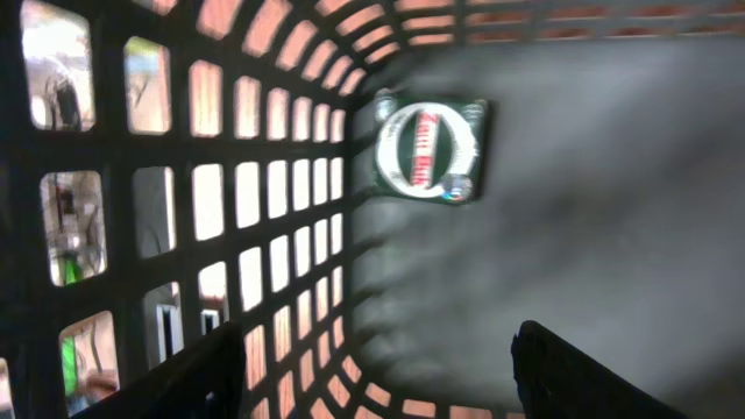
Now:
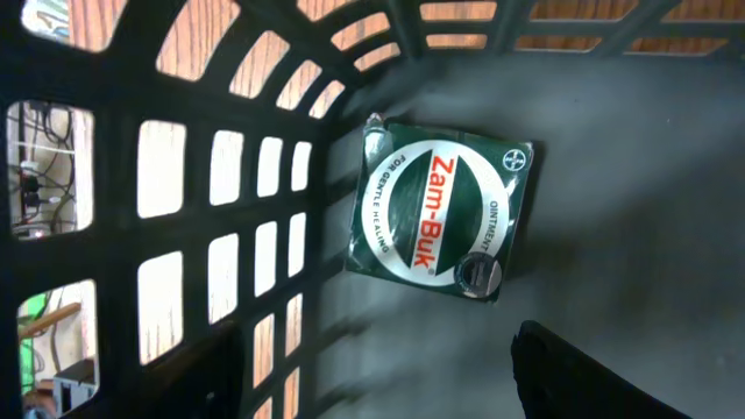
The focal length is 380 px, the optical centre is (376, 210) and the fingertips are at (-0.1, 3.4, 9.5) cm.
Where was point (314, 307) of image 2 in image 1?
[349, 225]
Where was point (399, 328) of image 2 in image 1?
[410, 236]
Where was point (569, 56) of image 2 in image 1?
[508, 44]
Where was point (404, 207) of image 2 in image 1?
[405, 147]
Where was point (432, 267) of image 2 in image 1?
[427, 184]
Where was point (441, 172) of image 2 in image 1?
[428, 123]
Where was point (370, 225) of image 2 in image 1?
[384, 160]
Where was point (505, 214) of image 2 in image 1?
[470, 148]
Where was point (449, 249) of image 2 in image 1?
[436, 172]
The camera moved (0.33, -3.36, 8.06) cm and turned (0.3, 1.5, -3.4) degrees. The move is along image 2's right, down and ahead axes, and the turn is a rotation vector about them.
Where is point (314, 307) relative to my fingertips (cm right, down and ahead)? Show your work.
Match in image 1: (349, 225)
Lens distortion: small
With the camera's turn undone = (349, 225) rotated by (-0.3, -1.5, 3.4) degrees = (338, 225)
Parallax in y = 225 - 307 = -82 px
Pixels from centre = 225 - 210 = 15 px
Depth = (focal length * move down - pixels from centre * move ahead) / parallax = (380 * (-3.36) - 15 * 8.06) / (-82) = (-1276.8 - 120.9) / (-82) = -1397.7 / (-82) = 17.0 cm
Right of the camera = (x - centre x) * depth / focal length = (314 - 376) * 17.0 / 380 = -2.8 cm
Down from the camera = (y - centre y) * depth / focal length = (307 - 210) * 17.0 / 380 = 4.3 cm
From the fingertips = (right, down, depth) - fingertips = (-2.8, 4.3, 17.0) - (-0.1, 3.4, 9.5) = (-2.7, 0.9, 7.5) cm
Would closing now pinch that exact spot? no
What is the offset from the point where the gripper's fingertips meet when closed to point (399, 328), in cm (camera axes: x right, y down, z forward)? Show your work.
Match in image 1: (410, 236)
Lens distortion: small
With the camera's turn undone = (410, 236) rotated by (-0.3, -1.5, 3.4) degrees = (398, 240)
Parallax in y = 240 - 328 = -88 px
Pixels from centre = 240 - 210 = 30 px
Depth = (focal length * move down - pixels from centre * move ahead) / parallax = (380 * (-3.36) - 30 * 8.06) / (-88) = (-1276.8 - 241.8) / (-88) = -1518.6 / (-88) = 17.3 cm
Right of the camera = (x - centre x) * depth / focal length = (399 - 376) * 17.3 / 380 = 1.0 cm
Down from the camera = (y - centre y) * depth / focal length = (328 - 210) * 17.3 / 380 = 5.4 cm
From the fingertips = (right, down, depth) - fingertips = (1.0, 5.4, 17.3) - (-0.1, 3.4, 9.5) = (1.1, 2.0, 7.8) cm
Would closing now pinch that exact spot? no
